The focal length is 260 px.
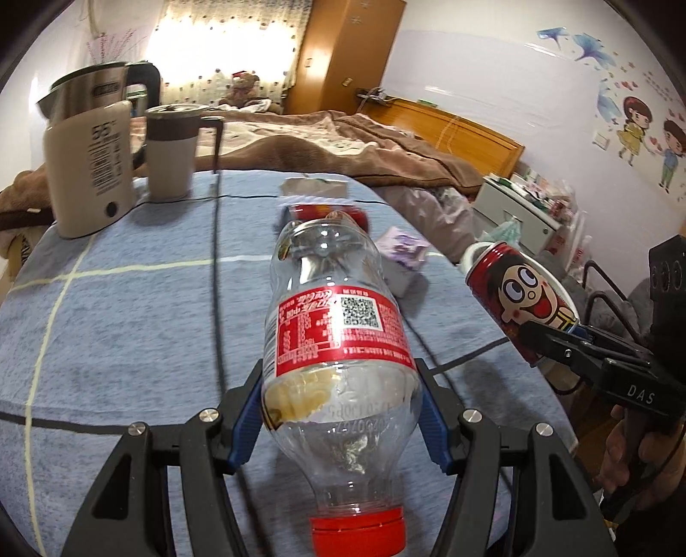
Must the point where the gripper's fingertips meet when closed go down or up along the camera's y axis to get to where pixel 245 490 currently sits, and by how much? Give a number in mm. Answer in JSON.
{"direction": "down", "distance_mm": 70}

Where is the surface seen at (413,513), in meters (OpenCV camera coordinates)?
(0.044, 0.130, 0.112)

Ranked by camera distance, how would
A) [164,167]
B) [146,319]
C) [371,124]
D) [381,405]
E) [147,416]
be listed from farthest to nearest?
[371,124], [164,167], [146,319], [147,416], [381,405]

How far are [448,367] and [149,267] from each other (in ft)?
0.943

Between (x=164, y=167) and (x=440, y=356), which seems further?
(x=164, y=167)

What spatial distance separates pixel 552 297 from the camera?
0.134m

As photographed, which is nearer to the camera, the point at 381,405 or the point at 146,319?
the point at 381,405

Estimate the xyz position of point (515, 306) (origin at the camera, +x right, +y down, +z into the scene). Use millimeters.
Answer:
(117, 8, 147)

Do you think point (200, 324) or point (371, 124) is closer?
point (200, 324)

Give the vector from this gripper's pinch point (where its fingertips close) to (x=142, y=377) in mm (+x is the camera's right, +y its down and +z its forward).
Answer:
(-130, 20, 3)

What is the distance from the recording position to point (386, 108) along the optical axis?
1.742 metres

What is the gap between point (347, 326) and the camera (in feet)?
0.274

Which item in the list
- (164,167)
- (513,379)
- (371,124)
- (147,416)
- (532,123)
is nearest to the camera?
(147,416)

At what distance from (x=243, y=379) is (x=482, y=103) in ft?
6.409

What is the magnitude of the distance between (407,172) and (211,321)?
3.150 ft

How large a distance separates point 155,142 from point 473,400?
0.457 m

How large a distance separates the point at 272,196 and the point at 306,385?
0.355 metres

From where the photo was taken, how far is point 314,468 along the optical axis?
6.7 cm

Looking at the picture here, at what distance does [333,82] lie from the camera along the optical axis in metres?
1.665

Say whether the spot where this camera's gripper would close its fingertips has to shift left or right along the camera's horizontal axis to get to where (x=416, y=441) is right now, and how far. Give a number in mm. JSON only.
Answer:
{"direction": "right", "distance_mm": 52}

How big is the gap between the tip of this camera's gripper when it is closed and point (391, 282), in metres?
0.141

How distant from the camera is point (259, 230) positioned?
29.4cm

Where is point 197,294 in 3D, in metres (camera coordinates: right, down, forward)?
(-0.118, 0.000, 0.198)

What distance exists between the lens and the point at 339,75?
1.628 meters

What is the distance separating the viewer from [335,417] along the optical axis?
2.66 inches

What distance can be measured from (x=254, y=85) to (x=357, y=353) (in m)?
2.857

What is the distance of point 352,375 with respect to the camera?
0.073 meters
